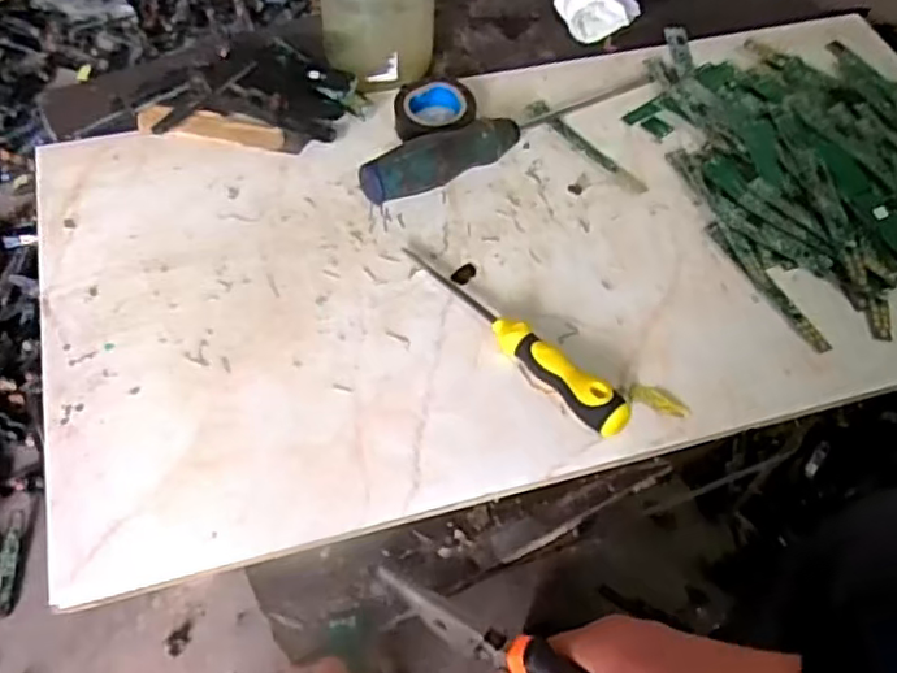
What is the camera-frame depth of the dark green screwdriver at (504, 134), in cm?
51.3
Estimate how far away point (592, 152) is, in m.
0.526
